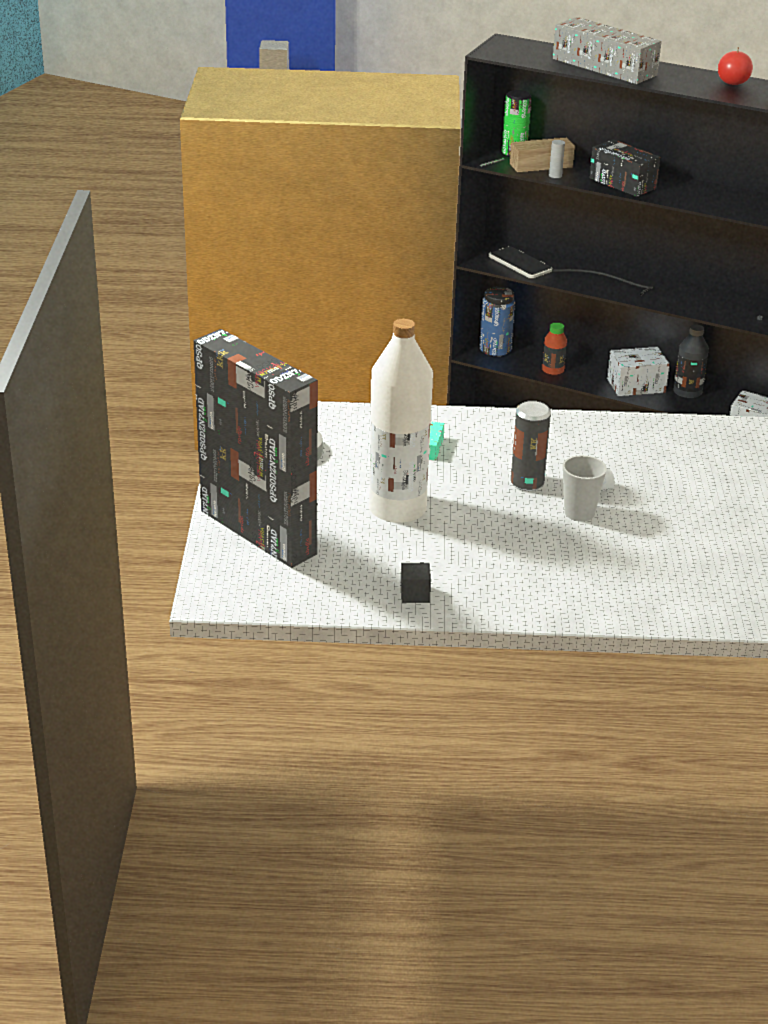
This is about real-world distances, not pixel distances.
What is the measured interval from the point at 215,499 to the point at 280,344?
68.89 inches

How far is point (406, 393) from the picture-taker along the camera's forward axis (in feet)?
7.830

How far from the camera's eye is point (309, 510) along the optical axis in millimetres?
2380

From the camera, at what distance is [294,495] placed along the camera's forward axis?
92.17 inches

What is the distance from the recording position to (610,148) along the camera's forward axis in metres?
3.472

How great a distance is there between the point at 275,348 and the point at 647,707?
132.8 cm

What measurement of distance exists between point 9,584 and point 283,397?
5.881ft

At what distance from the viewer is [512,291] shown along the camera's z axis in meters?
3.789

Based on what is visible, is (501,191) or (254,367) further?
(501,191)

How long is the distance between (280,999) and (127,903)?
361 mm

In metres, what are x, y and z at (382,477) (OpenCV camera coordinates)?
(-0.002, -0.051, 2.475)

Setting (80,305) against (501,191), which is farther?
(501,191)

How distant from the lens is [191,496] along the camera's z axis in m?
4.187

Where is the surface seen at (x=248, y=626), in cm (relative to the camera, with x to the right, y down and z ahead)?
(-18.6, 15.7, 230.1)

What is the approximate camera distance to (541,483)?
2.589 m

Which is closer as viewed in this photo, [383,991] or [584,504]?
[584,504]

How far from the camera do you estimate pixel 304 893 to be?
309.8 cm
